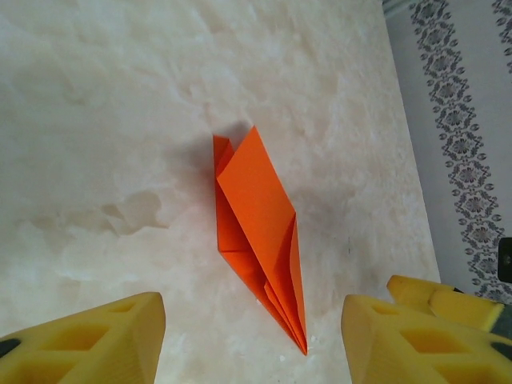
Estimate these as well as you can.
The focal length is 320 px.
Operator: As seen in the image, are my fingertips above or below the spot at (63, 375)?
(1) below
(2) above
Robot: 2
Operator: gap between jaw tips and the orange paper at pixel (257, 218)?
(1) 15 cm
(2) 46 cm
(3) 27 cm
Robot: 1
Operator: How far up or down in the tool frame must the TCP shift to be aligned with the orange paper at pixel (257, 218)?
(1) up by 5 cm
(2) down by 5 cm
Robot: 2
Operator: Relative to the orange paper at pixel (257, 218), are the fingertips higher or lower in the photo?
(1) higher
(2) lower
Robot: 2
